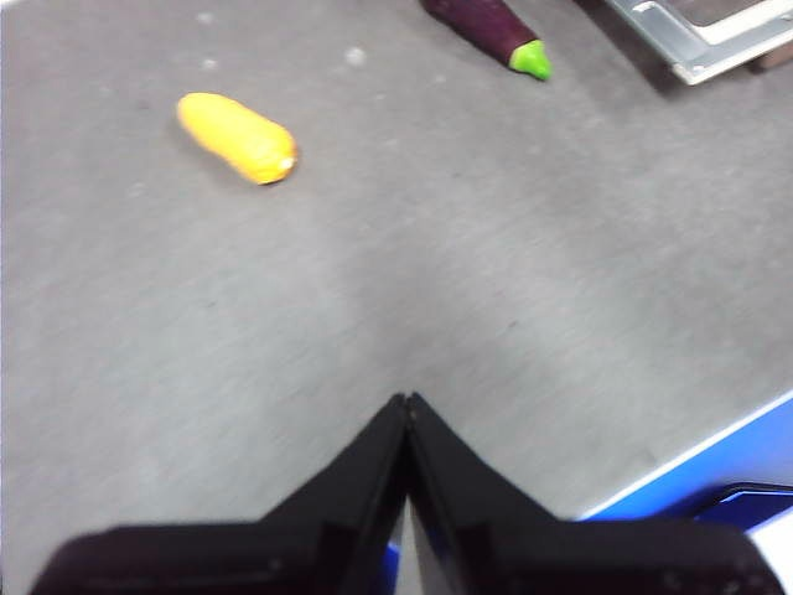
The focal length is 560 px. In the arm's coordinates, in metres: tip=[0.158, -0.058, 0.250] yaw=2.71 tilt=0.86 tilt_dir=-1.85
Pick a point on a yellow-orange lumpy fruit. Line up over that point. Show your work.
Yellow-orange lumpy fruit: at (237, 138)
Going straight down, the gripper lands at: (484, 537)
Error right in the picture ≈ -0.173 m
Error up in the picture ≈ 0.297 m
Picture right, in the arm's axes = (cos(yaw), sin(yaw)) = (cos(2.71), sin(2.71)) = (-0.908, 0.418)
Picture up, in the arm's axes = (-sin(yaw), cos(yaw)) = (-0.418, -0.908)
Move = error right × picture right + error up × picture up = -0.173 × (-0.908, 0.418) + 0.297 × (-0.418, -0.908) = (0.033, -0.342) m
New position = tip + move = (0.158, -0.058) + (0.033, -0.342) = (0.191, -0.400) m
Distance to move = √(0.033² + (-0.342)²) = 0.344 m
Lined up to begin with (within 0.02 m)? 0.344 ≥ 0.02, so no
